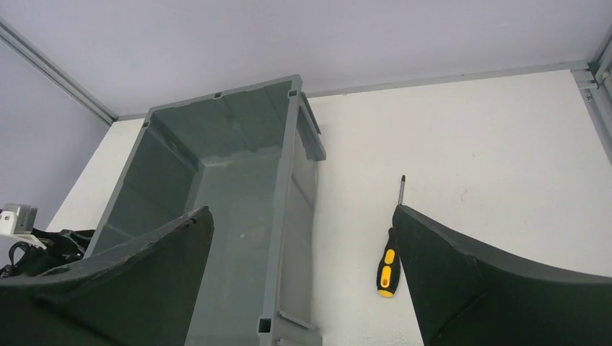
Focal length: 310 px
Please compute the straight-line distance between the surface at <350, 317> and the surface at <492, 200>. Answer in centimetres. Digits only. 26.8
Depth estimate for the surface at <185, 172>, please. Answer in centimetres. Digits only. 61.9
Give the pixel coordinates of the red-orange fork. Not visible
